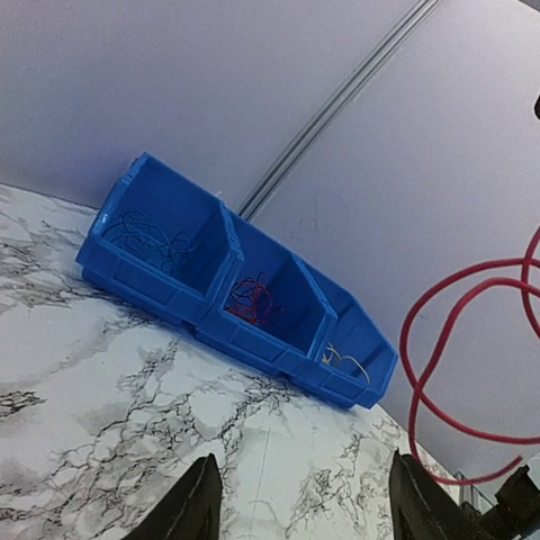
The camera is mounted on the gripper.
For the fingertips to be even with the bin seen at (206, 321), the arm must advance 28.9 centimeters.
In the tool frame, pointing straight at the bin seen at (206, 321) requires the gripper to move down.
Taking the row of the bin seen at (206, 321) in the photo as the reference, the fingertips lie below it.
